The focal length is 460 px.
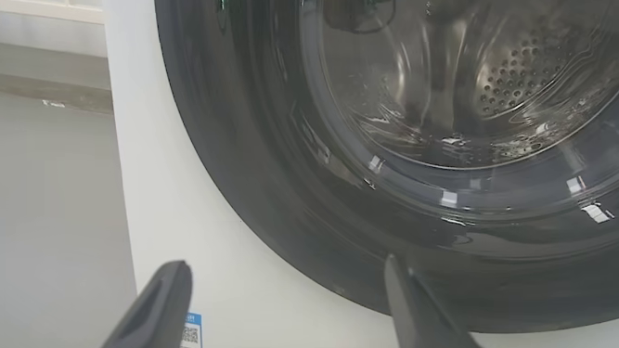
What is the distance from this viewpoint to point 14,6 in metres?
1.10

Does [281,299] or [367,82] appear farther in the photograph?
[281,299]

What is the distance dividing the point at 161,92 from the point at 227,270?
0.19 m

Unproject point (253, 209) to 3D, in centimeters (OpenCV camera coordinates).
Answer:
(-4.6, 2.9, 37.6)

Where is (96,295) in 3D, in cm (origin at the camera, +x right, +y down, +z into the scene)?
(-31.1, 17.8, 65.5)

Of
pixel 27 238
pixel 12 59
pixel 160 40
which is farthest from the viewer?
pixel 12 59

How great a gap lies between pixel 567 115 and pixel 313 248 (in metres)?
0.23

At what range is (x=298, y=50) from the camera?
1.147ft

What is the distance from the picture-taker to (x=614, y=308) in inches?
14.16

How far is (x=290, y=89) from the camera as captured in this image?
0.36 meters

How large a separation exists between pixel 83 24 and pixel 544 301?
1235 millimetres

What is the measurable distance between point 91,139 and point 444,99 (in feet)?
2.86

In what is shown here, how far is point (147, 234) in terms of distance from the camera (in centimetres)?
44.5

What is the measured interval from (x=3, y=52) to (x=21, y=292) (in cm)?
85.3

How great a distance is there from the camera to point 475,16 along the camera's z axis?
348mm

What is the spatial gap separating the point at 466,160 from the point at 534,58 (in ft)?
0.32

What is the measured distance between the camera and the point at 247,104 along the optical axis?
34.4 cm

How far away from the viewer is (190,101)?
1.104 ft

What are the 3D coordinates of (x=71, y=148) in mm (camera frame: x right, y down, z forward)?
(-514, -54, 977)

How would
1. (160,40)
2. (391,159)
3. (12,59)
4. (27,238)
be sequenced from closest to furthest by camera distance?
1. (160,40)
2. (391,159)
3. (27,238)
4. (12,59)

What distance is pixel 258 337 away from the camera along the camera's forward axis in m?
0.50

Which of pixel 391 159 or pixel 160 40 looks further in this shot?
pixel 391 159

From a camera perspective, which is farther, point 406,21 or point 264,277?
point 264,277
